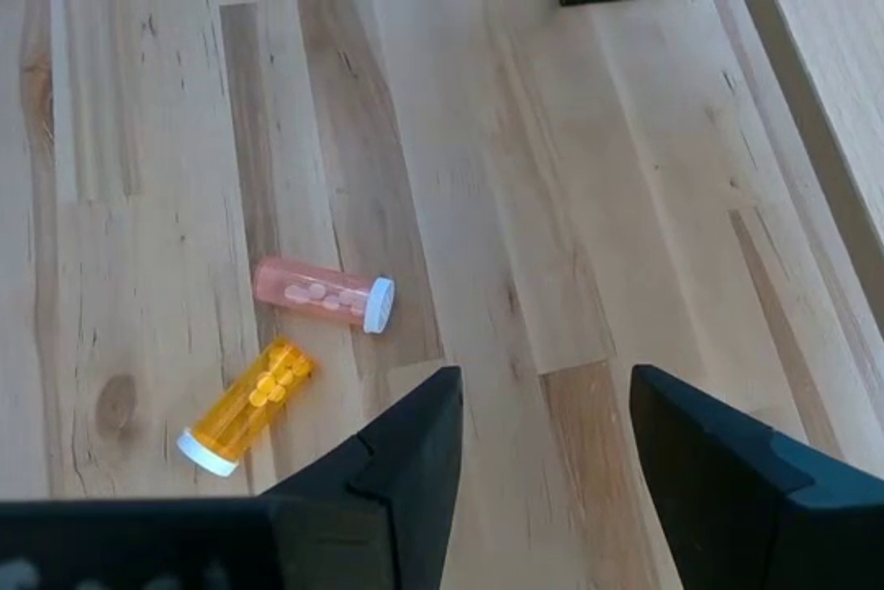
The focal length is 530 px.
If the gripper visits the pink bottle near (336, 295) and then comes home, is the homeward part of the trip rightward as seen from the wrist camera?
yes
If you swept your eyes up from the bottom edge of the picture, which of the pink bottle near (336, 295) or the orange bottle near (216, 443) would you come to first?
the orange bottle
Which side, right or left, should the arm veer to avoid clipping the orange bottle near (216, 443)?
right
